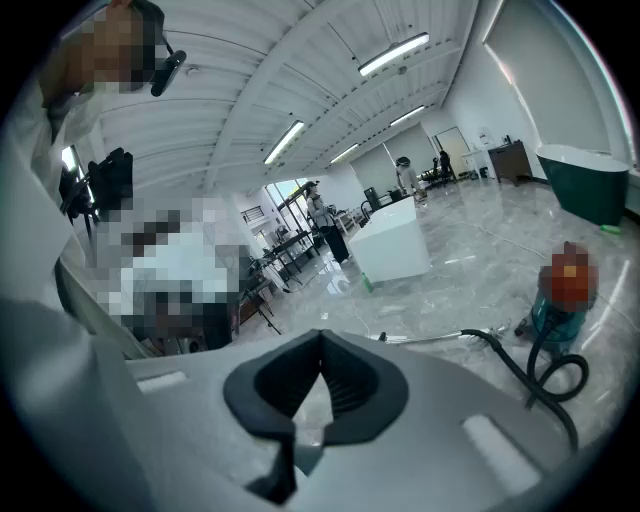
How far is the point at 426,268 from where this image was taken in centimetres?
128.1

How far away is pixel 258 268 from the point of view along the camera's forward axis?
2.216m

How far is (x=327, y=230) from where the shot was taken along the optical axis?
2614 mm

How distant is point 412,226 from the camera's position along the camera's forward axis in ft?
3.882

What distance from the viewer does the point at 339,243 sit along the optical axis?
2.688 metres

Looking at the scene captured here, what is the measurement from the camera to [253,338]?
1.835m

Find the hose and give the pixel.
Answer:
[509,367]

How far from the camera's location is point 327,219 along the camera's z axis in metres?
2.568
